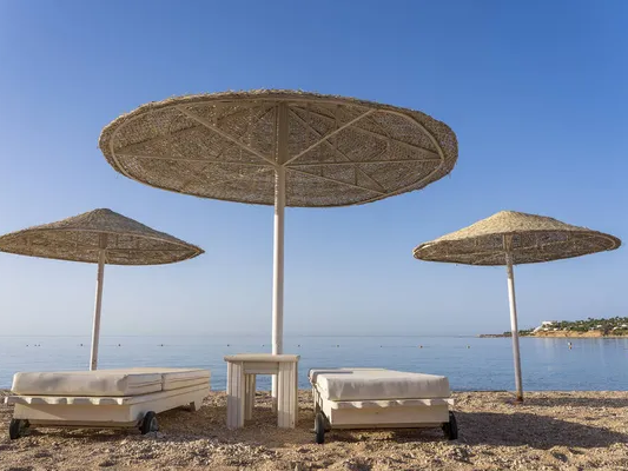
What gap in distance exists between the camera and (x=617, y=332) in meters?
78.7

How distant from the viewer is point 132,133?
18.6 ft

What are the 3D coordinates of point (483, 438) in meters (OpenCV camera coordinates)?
(1.48, 1.77, 4.45)

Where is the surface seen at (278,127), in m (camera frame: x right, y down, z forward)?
(-0.43, -1.31, 6.13)

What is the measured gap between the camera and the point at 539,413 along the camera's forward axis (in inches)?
236

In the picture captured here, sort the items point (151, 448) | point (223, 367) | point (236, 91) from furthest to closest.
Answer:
point (223, 367) → point (236, 91) → point (151, 448)

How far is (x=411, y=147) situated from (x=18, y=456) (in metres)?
4.92

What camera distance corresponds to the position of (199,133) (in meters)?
6.50

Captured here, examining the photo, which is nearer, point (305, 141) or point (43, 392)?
point (43, 392)

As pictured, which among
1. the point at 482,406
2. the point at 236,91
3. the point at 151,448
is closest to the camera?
the point at 151,448

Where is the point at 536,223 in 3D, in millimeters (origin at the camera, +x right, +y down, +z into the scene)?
(2965, -167, 6797)

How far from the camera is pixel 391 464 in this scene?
346 cm

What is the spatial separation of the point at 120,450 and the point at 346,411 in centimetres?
177

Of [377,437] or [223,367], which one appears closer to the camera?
[377,437]

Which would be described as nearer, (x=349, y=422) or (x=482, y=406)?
(x=349, y=422)

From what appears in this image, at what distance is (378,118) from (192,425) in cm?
378

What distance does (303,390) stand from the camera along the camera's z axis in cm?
904

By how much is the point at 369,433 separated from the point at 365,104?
3065 millimetres

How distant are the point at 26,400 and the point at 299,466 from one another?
2.56 m

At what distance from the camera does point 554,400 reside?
737 cm

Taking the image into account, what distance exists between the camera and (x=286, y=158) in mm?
6402

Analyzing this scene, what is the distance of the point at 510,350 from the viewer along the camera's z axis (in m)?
45.4

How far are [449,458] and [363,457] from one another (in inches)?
24.1
